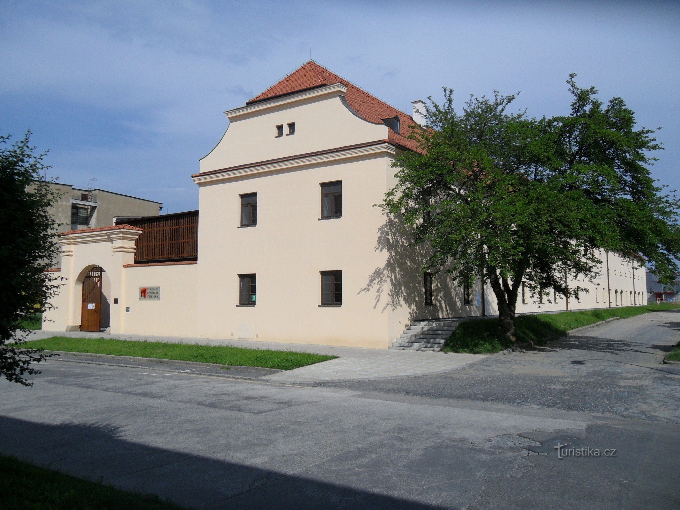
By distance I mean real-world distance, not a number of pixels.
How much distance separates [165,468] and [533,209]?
11853 millimetres

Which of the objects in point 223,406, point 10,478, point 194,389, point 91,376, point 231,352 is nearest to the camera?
point 10,478

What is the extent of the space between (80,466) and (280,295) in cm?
1509

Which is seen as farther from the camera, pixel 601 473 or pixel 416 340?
pixel 416 340

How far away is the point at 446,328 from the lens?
61.9 ft

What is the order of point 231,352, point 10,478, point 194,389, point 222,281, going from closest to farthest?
1. point 10,478
2. point 194,389
3. point 231,352
4. point 222,281

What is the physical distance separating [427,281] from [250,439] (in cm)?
1503

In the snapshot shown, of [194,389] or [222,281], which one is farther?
[222,281]

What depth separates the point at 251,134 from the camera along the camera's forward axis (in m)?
22.4

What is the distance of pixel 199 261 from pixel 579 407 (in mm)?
17787

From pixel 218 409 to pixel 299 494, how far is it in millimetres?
4249

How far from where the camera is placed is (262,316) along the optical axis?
69.9 ft

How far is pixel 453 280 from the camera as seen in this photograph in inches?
691

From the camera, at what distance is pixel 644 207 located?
1614 cm

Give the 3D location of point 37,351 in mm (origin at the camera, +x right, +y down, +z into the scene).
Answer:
(-3319, 1060, 5793)

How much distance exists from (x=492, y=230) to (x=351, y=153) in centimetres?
675

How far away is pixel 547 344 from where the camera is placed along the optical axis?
775 inches

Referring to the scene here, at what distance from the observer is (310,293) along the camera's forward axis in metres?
20.1

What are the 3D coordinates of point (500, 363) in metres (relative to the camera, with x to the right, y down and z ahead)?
(4.48, 3.04, 14.80)

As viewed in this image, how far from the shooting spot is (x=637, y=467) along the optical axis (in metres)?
5.65

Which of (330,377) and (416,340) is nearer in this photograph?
(330,377)

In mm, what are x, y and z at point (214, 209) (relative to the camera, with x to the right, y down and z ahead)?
(-5550, -1993, 23359)

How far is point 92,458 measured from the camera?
6.12m
